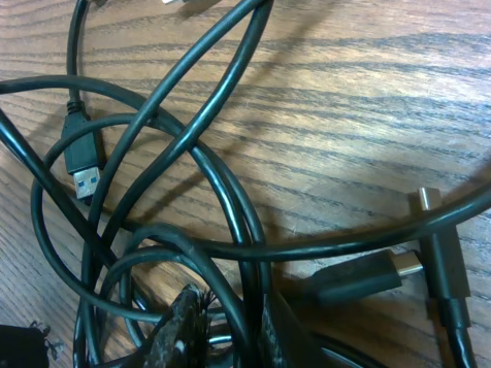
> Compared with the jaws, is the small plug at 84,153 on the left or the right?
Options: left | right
left
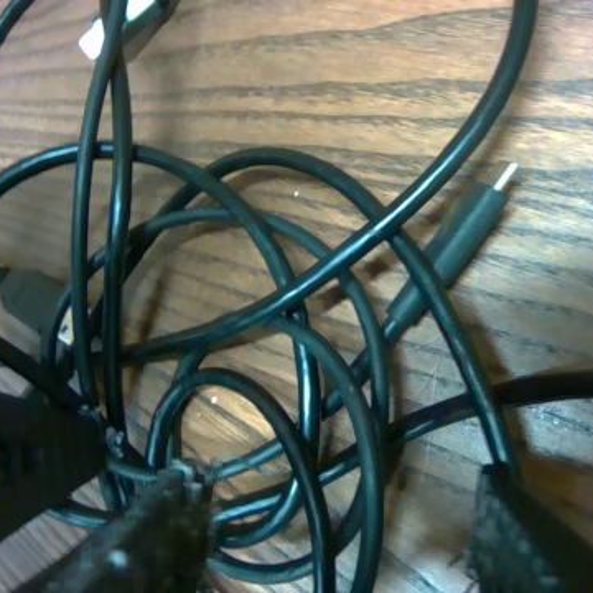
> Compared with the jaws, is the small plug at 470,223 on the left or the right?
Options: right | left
right
